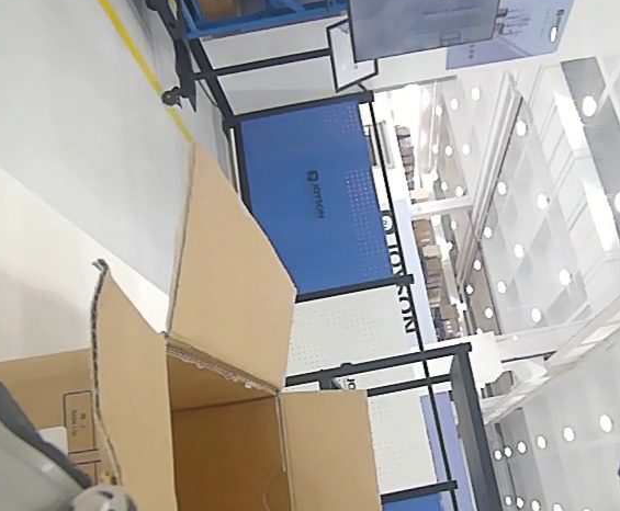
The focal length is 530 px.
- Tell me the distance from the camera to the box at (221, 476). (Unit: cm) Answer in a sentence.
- That's 55 centimetres.
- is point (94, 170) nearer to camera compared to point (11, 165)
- no
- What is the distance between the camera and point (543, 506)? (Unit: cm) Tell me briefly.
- Close to 545 centimetres.
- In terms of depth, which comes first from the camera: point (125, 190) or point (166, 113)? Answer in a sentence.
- Point (125, 190) is in front.
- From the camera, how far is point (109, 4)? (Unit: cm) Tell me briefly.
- Estimated at 257 centimetres.
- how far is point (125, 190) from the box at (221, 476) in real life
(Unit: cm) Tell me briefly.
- Somewhere around 198 centimetres.
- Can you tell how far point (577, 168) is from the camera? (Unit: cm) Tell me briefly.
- About 536 centimetres.
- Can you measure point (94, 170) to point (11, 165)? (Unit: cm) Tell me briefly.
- Best guess: 48 centimetres.
